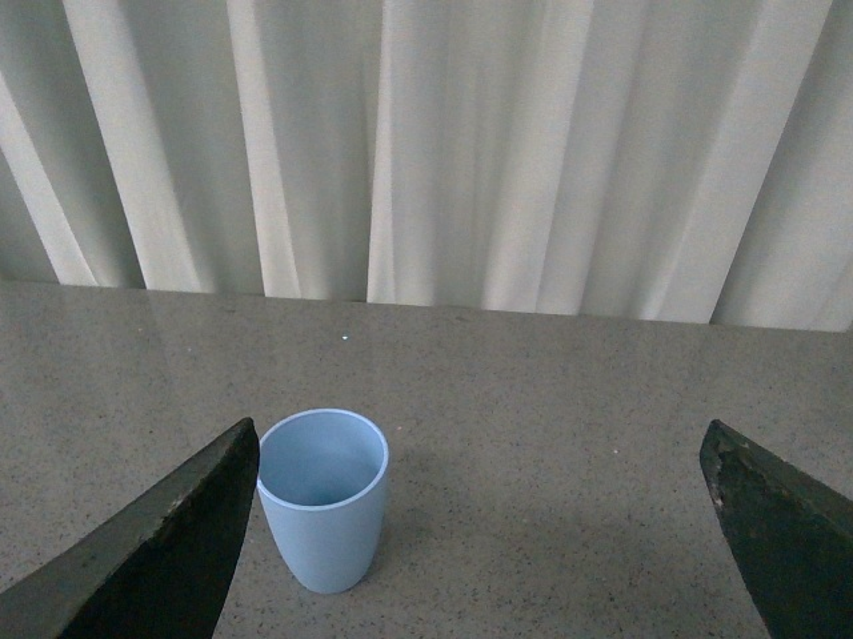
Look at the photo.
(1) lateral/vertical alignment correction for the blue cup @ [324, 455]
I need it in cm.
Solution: I'd say 7.7cm left and 18.5cm down.
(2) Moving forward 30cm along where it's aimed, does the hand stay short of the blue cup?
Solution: nope
